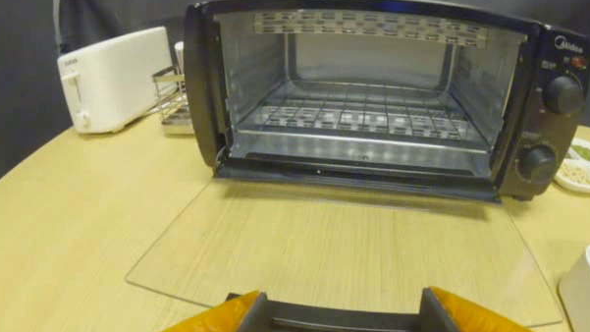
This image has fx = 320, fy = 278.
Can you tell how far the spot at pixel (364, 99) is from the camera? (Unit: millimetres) approximately 401 millimetres
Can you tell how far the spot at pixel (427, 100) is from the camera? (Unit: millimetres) approximately 396 millimetres
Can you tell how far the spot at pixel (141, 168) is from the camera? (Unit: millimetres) approximately 355 millimetres
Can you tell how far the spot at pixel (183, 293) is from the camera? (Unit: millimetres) approximately 191 millimetres
